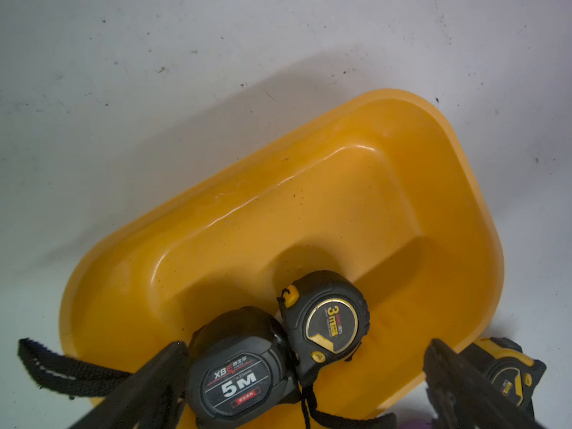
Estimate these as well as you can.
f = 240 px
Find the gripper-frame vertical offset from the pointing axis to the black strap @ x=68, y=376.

down: 32 mm

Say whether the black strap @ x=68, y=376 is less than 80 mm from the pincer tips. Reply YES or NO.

NO

